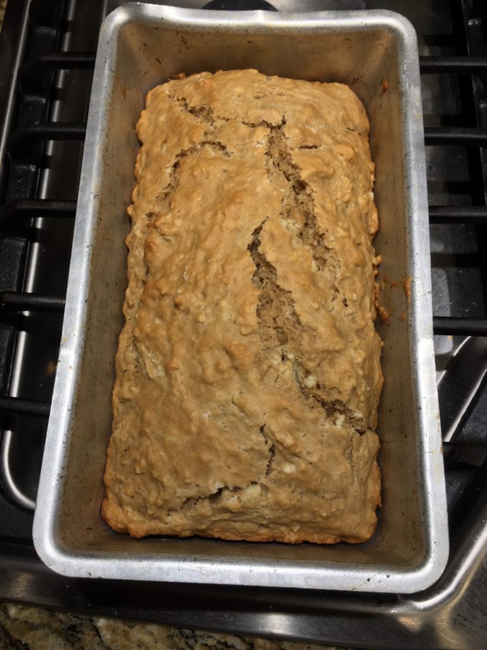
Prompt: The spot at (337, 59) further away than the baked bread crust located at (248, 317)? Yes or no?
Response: yes

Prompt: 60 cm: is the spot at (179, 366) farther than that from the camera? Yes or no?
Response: no

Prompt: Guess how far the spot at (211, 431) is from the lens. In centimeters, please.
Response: 27.8 cm

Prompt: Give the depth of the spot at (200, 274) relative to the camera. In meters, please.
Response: 0.288 m

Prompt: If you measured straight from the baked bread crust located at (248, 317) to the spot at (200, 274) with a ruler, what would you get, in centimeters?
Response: 2.8 cm

